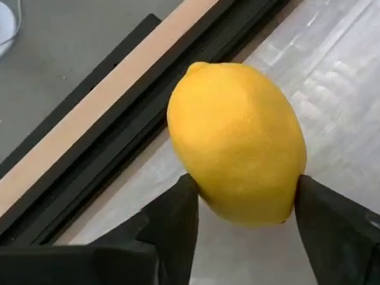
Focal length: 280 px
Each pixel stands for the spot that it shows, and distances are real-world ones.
The point at (116, 221) from the point at (294, 30), distance?
13.3 centimeters
The point at (323, 117) from the lemon at (237, 143), distance?
6.7 centimeters
The point at (217, 87) from the point at (94, 29), distance?
122.6 centimeters
